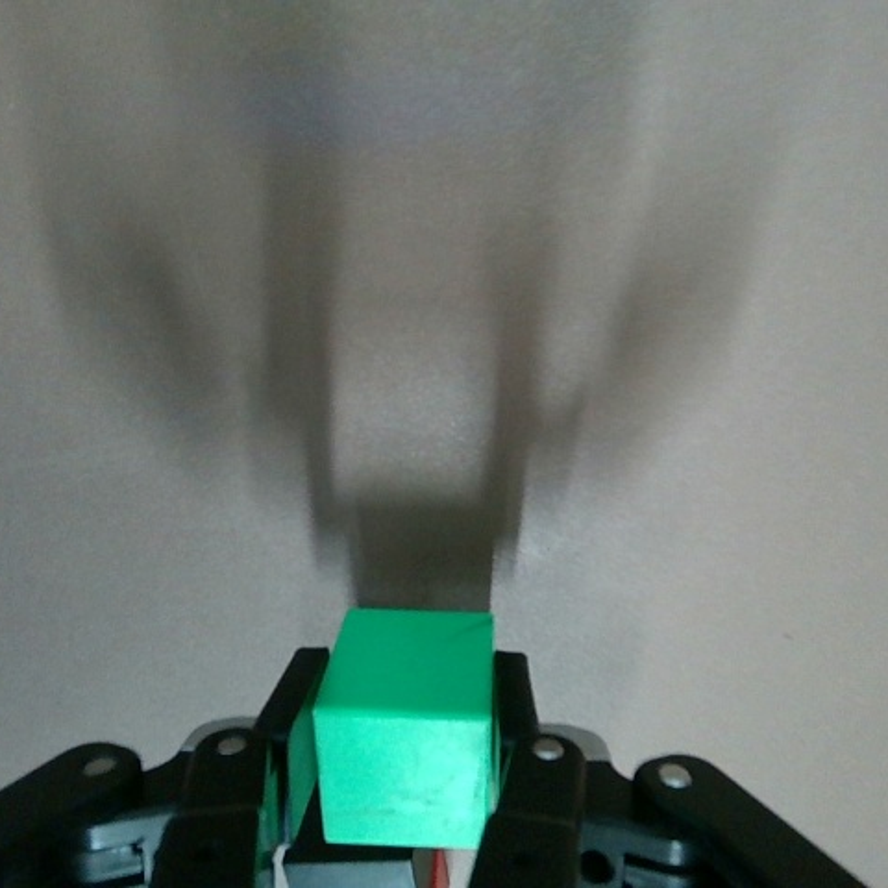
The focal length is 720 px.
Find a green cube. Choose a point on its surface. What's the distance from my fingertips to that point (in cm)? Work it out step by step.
Where the fingertips would meet: pixel (408, 723), depth ≈ 16.4 cm
Green cube: pixel (404, 702), depth ≈ 12.9 cm
Ahead = object depth − fingertip depth = 12.9 − 16.4 = -3.5 cm
Right of the fingertips ≈ 0.1 cm
Down from the fingertips ≈ -1.7 cm
Total distance = √(ahead² + right² + down²) = √((-3.5)² + 0.1² + (-1.7)²) = 3.9 cm
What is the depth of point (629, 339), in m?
0.155
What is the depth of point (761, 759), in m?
0.206
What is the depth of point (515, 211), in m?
0.146
